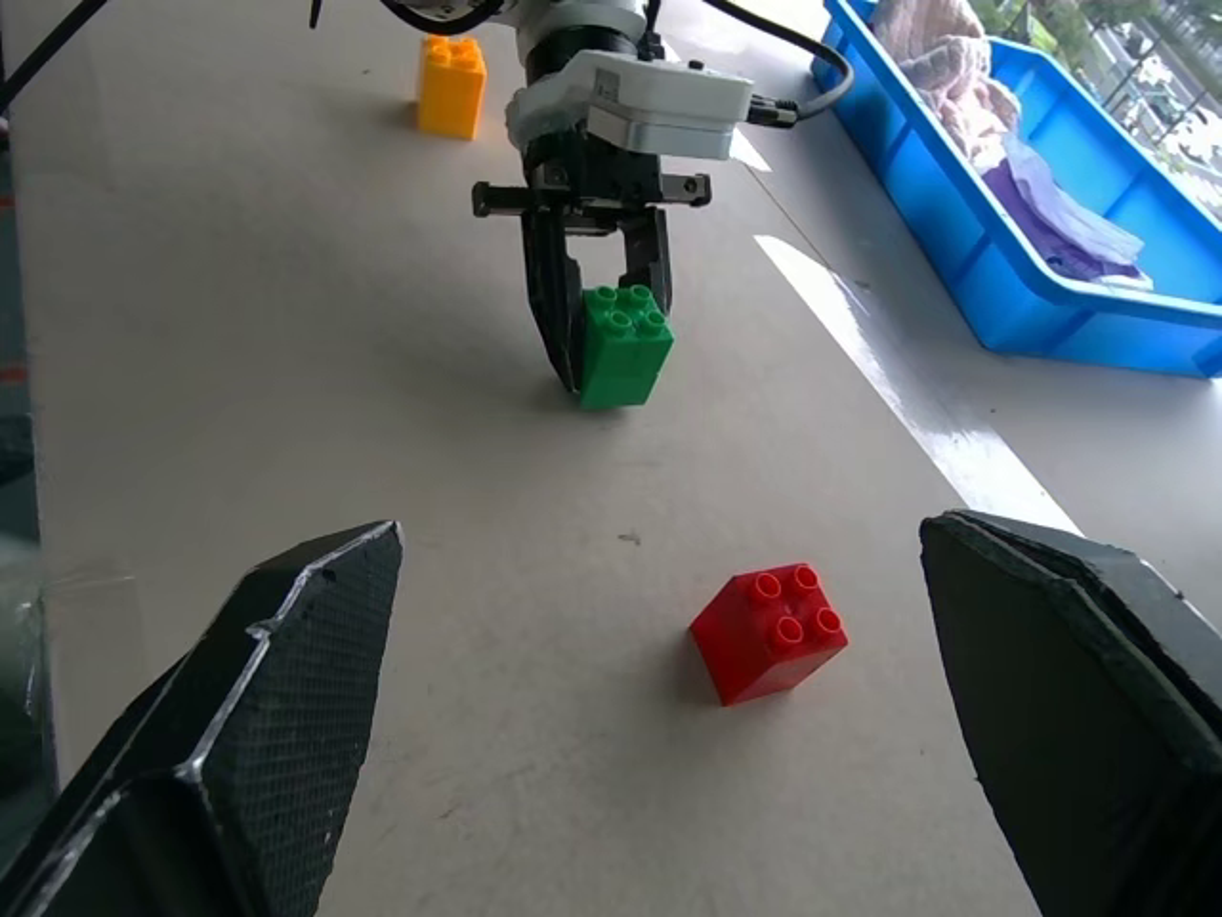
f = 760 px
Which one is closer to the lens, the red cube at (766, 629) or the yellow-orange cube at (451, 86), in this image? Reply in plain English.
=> The red cube, I think.
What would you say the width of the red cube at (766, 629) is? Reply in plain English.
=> The red cube at (766, 629): about 0.045 meters.
